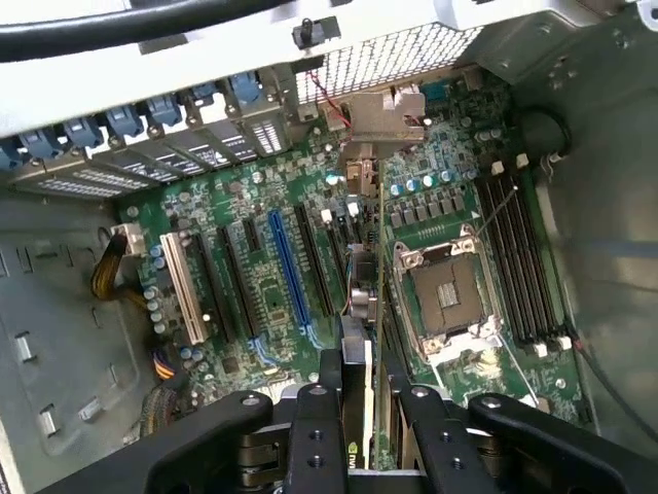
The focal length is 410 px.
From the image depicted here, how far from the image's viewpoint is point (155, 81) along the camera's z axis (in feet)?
0.528

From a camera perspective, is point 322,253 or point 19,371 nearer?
point 19,371

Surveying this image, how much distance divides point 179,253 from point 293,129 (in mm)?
127

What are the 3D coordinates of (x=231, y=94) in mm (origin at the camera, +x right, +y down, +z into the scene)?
(-48, -79, 202)

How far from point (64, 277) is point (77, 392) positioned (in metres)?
0.068

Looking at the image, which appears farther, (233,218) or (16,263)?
(233,218)

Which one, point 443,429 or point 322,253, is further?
point 322,253

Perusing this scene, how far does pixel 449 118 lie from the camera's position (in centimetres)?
31.7

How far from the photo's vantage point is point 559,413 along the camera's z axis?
332 millimetres

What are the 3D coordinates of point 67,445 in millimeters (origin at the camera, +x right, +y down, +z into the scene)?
(-134, 99, 206)

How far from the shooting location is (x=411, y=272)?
31.9 cm

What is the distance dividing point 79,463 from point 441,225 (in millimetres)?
280

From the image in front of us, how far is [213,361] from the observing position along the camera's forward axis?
320mm

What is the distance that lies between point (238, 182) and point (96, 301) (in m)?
0.129

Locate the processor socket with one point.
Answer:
(444,293)

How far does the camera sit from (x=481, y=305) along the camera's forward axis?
32.4 cm

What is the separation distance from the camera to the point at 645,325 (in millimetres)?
247

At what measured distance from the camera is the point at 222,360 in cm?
32.0
